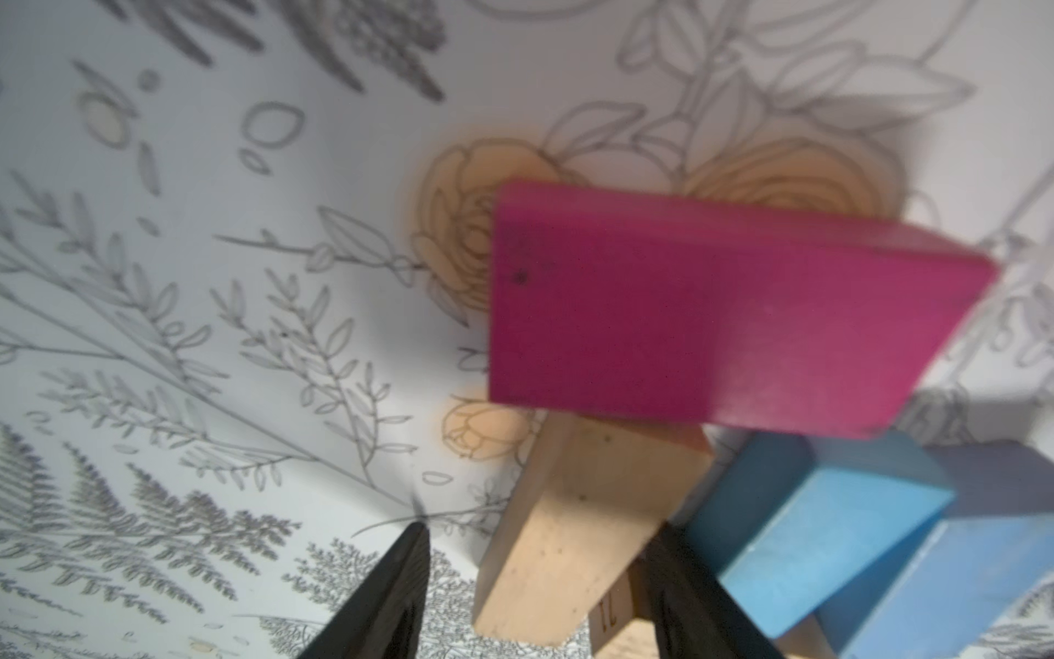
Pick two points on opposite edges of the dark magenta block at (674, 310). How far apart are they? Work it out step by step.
Real size ≈ 6.0 cm
Opposite edges: (489, 291), (948, 339)
Size in the image = √((948 − 489)² + (339 − 291)²) = 462 px
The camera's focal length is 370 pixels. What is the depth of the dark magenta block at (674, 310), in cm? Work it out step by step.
Depth = focal length × real size / size in the image = 370 × 6.0 / 462 = 4.8 cm
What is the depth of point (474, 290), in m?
0.062
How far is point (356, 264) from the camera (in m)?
0.061
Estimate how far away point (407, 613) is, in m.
0.081
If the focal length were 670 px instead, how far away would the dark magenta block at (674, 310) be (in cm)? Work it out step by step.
Depth = focal length × real size / size in the image = 670 × 6.0 / 462 = 8.7 cm
